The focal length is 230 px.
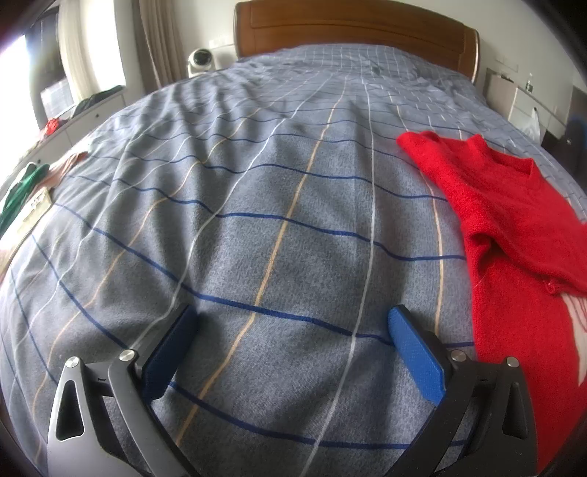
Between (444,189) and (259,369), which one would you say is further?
(444,189)

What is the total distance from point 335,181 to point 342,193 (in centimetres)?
1.3

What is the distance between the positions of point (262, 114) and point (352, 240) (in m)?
0.209

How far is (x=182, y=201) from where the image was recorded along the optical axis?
0.134 m

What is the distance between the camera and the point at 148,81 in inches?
49.69

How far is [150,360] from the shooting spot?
0.185 ft

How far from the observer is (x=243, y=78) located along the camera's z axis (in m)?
0.484

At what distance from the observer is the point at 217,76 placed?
1.860 ft

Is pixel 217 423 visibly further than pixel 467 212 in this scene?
No

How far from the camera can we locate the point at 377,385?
66mm

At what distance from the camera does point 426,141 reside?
0.161m

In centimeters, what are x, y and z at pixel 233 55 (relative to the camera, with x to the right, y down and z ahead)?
(-45.3, -147.5, 128.4)

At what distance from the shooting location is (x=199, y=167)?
16.2 cm

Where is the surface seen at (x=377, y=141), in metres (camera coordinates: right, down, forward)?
(0.078, -0.092, 0.179)

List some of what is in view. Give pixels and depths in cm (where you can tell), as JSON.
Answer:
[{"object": "red sweater", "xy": [514, 235]}, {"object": "wooden headboard", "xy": [352, 26]}, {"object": "grey checked bedcover", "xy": [256, 205], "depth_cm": 12.9}]

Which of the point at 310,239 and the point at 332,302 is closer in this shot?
the point at 332,302

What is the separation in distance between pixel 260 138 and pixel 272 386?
7.71 inches

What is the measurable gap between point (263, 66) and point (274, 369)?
96.5 cm
